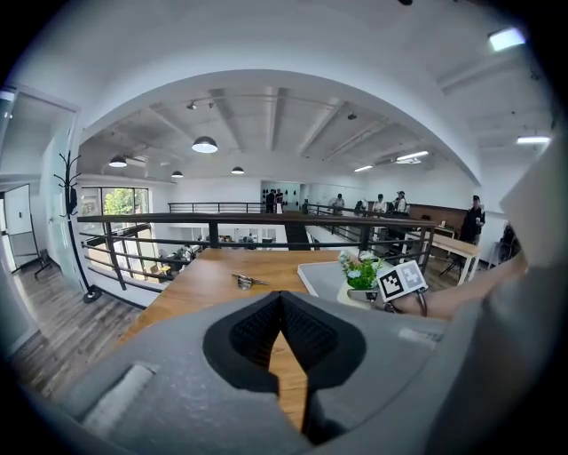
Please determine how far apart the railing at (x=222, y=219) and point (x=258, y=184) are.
around 613 cm

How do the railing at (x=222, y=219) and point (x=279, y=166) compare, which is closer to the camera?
the railing at (x=222, y=219)

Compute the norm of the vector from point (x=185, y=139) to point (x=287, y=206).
around 570 cm

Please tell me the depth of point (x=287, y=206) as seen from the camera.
around 724 cm

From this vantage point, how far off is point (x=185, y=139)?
around 408 cm

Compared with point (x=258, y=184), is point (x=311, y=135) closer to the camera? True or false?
true

